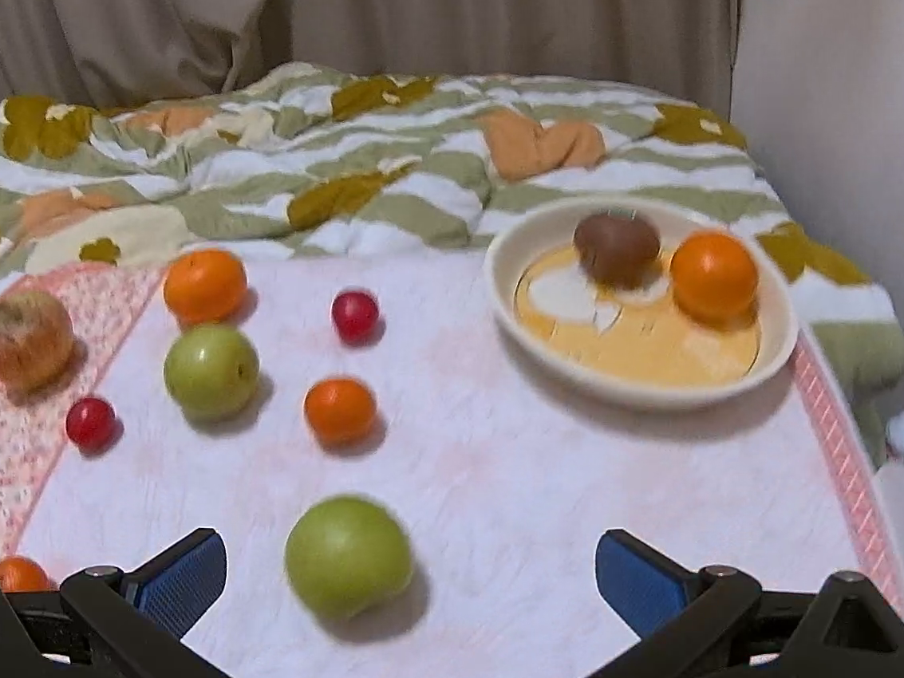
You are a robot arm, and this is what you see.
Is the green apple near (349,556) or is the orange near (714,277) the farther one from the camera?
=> The orange.
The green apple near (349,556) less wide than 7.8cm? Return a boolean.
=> True
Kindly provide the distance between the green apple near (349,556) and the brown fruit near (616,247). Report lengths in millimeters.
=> 259mm.
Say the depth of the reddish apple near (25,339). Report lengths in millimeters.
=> 333mm.
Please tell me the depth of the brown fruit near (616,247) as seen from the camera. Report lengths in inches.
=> 14.0in.
